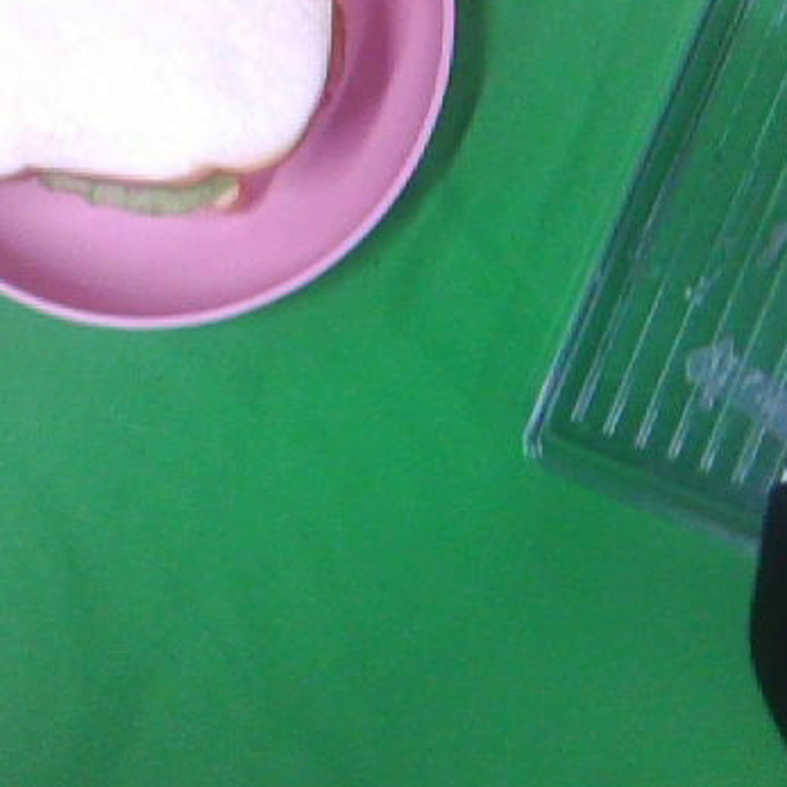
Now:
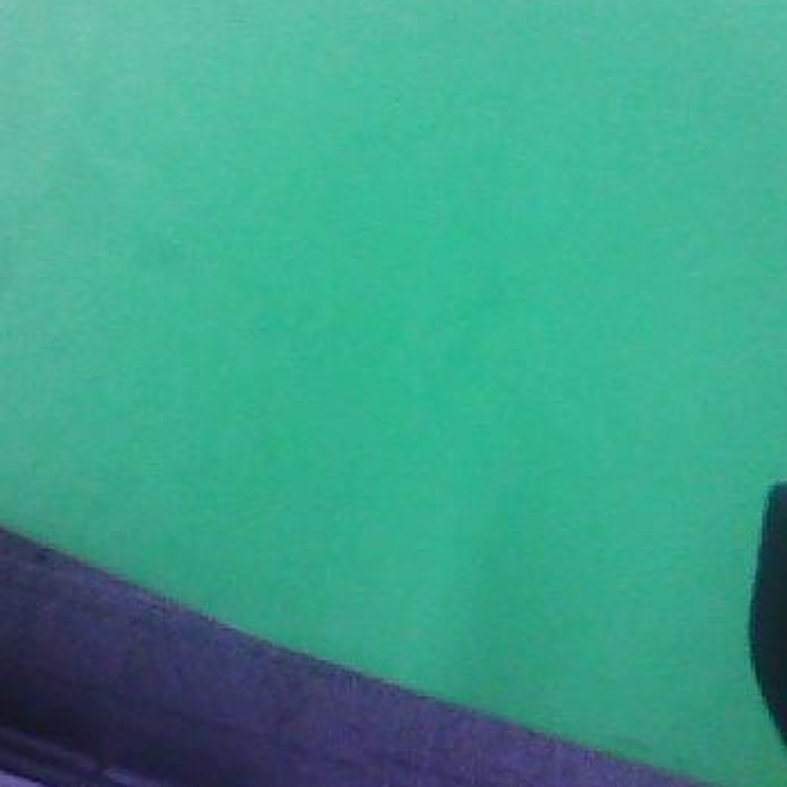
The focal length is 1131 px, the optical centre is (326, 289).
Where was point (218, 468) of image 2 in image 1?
out of view
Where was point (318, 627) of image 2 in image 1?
out of view
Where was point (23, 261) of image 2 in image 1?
[150, 739]
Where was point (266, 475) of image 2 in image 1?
out of view
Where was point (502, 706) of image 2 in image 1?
out of view
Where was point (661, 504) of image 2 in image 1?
out of view
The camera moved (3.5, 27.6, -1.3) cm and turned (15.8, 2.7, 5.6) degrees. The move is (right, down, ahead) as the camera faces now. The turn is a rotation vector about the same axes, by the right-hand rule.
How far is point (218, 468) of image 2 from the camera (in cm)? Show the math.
Same point in image 1: out of view, so can't triangulate
Estimated depth ≈ 33.0 cm
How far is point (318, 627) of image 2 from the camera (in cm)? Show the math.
Same point in image 1: out of view, so can't triangulate
Estimated depth ≈ 31.5 cm
